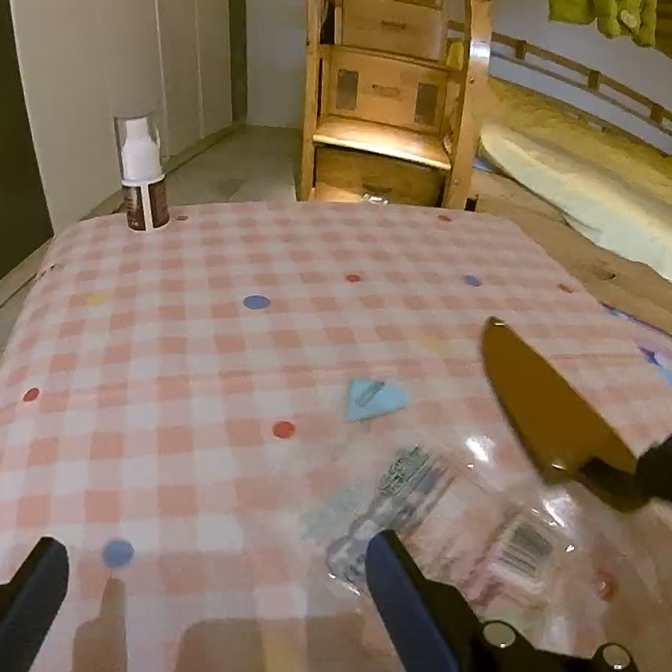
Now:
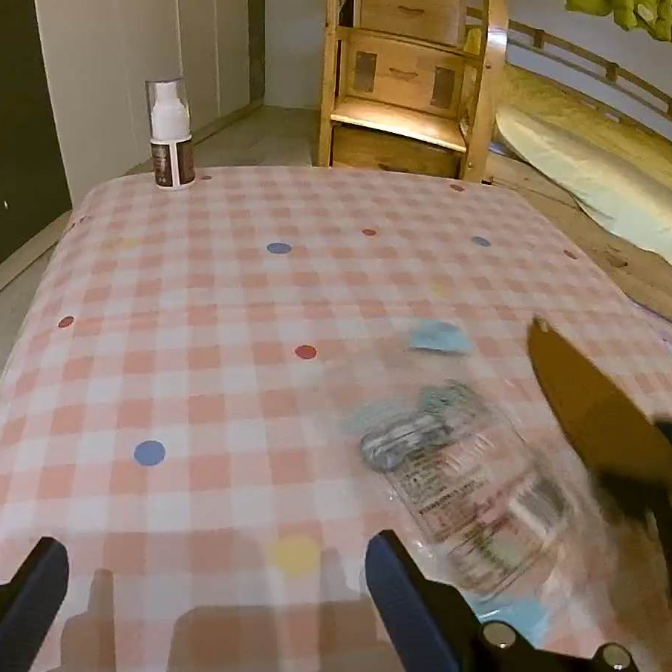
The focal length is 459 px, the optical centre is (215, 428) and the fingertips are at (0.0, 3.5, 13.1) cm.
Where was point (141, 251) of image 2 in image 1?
[111, 308]
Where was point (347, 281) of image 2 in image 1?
[330, 338]
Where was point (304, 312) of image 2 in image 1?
[284, 380]
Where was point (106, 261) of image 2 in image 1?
[74, 321]
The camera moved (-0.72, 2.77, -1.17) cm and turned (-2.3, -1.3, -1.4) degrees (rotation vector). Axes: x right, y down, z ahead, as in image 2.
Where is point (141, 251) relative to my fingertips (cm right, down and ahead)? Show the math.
In image 1: (111, 308)
Lens distortion: too large to triangulate
Depth by eye ≈ 27.0 cm
Right of the camera ≈ -4.7 cm
Down from the camera ≈ -11.1 cm
Offset = (right, down, depth) − fingertips = (-4.7, -11.1, 27.0) − (0.0, 3.5, 13.1) = (-4.7, -14.6, 13.9) cm
If I closed now, would that point be between the fingertips? no
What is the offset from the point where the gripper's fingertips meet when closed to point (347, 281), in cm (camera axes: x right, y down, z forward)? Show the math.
In image 1: (330, 338)
Lens distortion: too large to triangulate
Depth by eye ≈ 23.9 cm
Right of the camera ≈ 7.3 cm
Down from the camera ≈ -8.2 cm
Offset = (right, down, depth) − fingertips = (7.3, -8.2, 23.9) − (0.0, 3.5, 13.1) = (7.3, -11.7, 10.8) cm
If I closed now, would that point be between the fingertips? no
